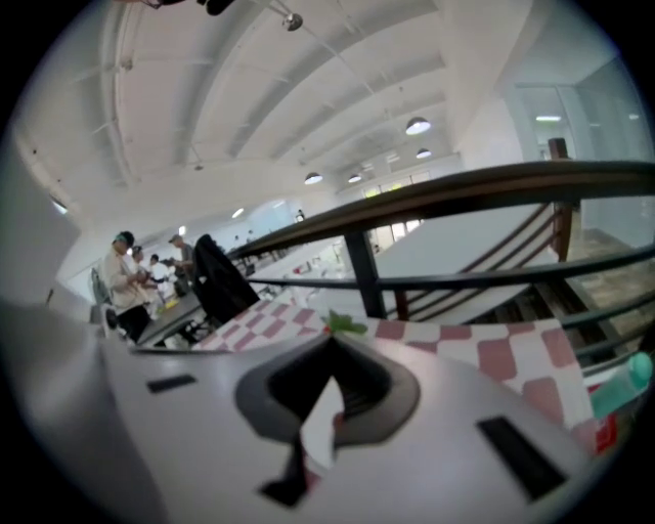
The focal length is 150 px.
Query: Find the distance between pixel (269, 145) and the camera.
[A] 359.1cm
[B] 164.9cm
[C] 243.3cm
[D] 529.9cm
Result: A
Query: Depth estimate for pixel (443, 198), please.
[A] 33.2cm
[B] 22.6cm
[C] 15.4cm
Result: B
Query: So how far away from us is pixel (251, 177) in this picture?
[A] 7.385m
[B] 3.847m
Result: B
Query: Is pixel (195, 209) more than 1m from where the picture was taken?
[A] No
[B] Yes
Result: B
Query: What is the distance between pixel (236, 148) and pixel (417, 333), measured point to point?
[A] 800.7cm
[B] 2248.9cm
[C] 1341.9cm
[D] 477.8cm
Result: D
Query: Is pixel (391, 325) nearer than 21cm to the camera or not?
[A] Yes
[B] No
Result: B
